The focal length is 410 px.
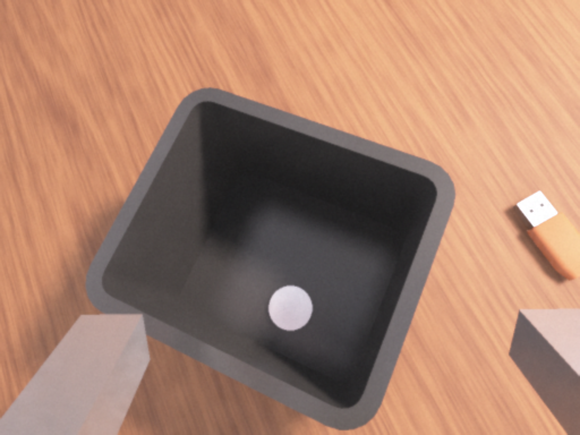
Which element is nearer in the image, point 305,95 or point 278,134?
point 278,134

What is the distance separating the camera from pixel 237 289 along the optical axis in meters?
0.186

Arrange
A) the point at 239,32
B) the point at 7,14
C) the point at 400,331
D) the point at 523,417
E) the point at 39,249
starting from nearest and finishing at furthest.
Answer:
the point at 400,331
the point at 523,417
the point at 39,249
the point at 239,32
the point at 7,14

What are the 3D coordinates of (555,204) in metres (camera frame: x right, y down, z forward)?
(0.118, -0.006, 0.183)

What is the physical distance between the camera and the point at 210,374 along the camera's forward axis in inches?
7.09

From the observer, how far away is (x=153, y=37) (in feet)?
0.766

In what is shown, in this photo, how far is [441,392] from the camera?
6.61 inches

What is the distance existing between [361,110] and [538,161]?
0.278 ft

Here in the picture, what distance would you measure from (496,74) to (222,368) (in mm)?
187

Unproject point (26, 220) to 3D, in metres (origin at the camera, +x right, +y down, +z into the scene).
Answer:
(-0.135, 0.001, 0.211)

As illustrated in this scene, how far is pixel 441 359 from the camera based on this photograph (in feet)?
0.562

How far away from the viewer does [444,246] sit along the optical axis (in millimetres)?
184

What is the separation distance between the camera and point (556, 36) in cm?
20.5

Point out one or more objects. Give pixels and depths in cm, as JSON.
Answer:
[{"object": "USB stick", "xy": [552, 235], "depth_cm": 17.3}, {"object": "bin", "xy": [266, 231], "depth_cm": 19.2}, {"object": "coin", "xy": [290, 308], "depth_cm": 17.9}]

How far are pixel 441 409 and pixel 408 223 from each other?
2.99 inches

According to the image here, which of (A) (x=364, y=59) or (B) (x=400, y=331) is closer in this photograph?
(B) (x=400, y=331)

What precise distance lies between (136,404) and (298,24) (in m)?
0.205

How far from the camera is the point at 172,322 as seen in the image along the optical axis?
12.8 centimetres
